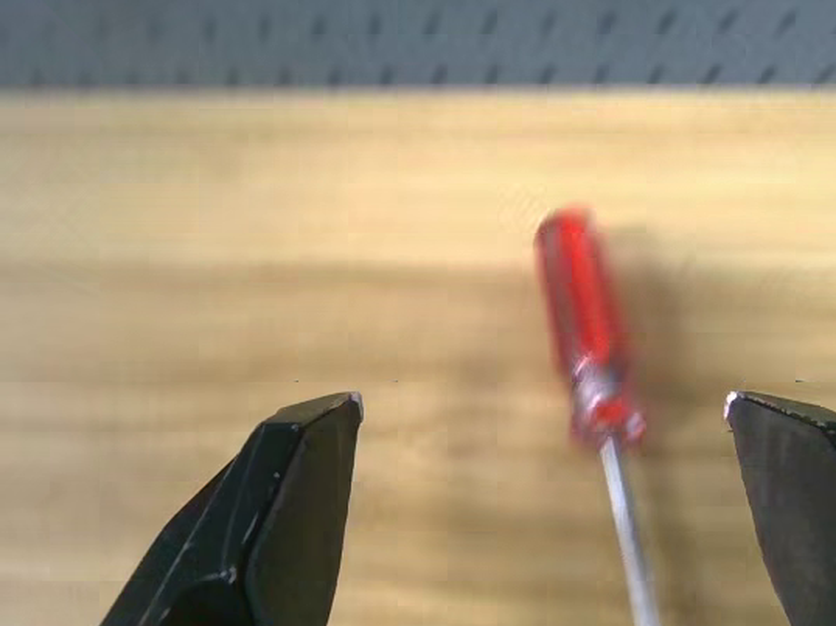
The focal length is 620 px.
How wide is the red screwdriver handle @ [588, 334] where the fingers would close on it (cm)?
1.9 centimeters
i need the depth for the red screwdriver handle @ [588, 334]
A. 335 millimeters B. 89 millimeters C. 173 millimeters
C
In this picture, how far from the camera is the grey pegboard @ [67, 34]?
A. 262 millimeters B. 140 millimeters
A
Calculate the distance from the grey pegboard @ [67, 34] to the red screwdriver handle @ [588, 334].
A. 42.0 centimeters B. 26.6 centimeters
B
